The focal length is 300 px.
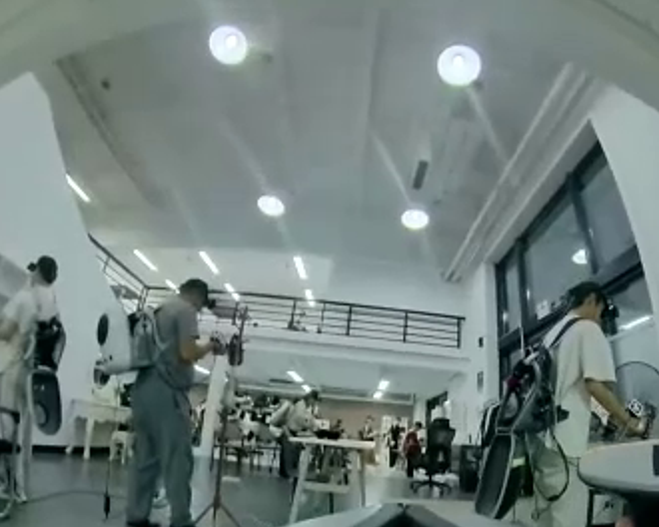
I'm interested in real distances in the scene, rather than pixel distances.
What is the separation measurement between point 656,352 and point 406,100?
461.7cm

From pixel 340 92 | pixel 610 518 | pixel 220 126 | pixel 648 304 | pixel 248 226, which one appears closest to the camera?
pixel 610 518

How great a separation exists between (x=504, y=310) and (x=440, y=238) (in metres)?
2.13

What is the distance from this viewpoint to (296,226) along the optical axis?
7212 mm

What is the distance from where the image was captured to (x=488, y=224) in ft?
17.52

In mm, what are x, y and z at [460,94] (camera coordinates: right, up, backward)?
(1742, 2575, -4149)

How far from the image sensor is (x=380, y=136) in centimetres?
511.8

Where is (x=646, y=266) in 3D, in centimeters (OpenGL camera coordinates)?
(266.0, 19.4, -178.9)

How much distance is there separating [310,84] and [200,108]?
79.40 inches

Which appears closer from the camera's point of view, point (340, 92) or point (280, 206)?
point (340, 92)

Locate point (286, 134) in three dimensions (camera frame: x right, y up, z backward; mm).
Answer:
(-783, 2259, -5523)

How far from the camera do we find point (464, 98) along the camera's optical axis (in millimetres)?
4179

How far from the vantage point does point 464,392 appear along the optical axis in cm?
538.4

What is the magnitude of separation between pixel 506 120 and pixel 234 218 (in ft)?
19.11

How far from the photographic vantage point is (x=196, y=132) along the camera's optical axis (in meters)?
5.77

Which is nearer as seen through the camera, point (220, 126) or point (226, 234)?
point (220, 126)

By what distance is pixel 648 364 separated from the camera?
5.580 feet

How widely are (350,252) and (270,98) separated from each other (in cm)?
373.5

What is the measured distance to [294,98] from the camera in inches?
195.72

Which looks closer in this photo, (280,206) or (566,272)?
(566,272)

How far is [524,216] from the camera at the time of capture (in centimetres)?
459.4

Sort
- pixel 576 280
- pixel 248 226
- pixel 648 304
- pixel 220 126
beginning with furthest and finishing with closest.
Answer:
pixel 248 226 → pixel 220 126 → pixel 576 280 → pixel 648 304

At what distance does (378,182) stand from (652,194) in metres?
4.43
